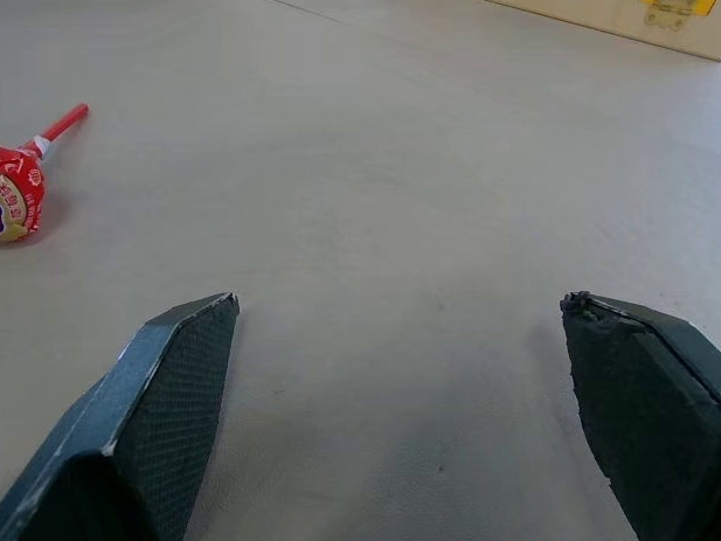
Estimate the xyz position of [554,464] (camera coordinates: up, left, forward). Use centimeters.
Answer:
(-3.9, -3.9, 9.2)

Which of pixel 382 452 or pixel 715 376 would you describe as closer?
pixel 715 376

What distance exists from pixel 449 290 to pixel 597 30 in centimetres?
32.0

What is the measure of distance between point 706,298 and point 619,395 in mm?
79

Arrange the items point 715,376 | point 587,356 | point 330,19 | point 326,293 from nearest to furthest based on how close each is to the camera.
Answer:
point 715,376, point 587,356, point 326,293, point 330,19

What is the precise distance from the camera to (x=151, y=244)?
13.0cm

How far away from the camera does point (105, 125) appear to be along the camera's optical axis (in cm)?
17.6

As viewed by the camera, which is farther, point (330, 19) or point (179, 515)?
point (330, 19)

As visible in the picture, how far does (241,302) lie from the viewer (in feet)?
0.387

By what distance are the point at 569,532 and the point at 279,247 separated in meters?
0.096

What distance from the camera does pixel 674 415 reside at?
64mm

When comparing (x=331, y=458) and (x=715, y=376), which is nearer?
(x=715, y=376)

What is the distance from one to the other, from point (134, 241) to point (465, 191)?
10.8 centimetres

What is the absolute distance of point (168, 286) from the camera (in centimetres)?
11.9

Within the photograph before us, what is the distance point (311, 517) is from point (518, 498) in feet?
0.127

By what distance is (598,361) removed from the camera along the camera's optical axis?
0.275ft

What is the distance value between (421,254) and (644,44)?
30.4cm

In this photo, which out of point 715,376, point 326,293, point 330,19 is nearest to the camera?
point 715,376

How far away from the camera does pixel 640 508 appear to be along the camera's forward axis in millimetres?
70

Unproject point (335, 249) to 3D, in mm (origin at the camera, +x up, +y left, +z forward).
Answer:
(6, 7, 136)

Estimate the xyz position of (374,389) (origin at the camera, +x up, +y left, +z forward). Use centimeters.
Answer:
(-2.6, -0.3, 10.3)

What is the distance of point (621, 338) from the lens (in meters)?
0.077

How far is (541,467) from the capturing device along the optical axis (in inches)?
3.60
